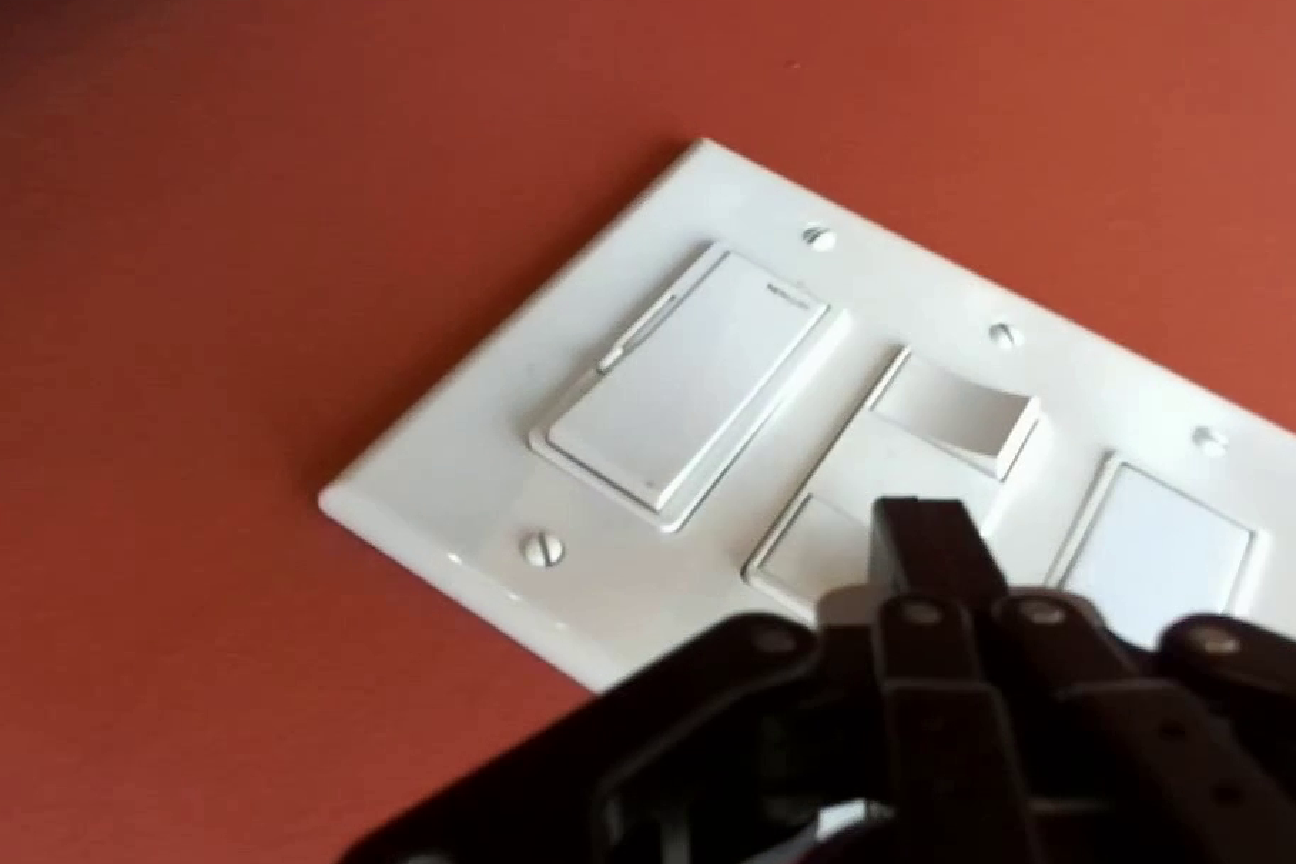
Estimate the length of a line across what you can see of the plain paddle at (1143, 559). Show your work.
Physical size ~ 2.9 cm
Edge pixels: (1082, 527), (1228, 604)
Apparent size = sqrt((1228 - 1082)**2 + (604 - 527)**2) = 165 px
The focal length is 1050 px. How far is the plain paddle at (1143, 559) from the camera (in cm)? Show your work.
Distance = focal length * physical size / apparent size = 1050 * 2.9 / 165 = 18.5 cm
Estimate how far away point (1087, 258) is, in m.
0.238
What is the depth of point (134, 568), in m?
0.175
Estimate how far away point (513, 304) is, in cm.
21.4
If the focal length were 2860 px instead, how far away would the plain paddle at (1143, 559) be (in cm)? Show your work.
Distance = focal length * physical size / apparent size = 2860 * 2.9 / 165 = 50.3 cm
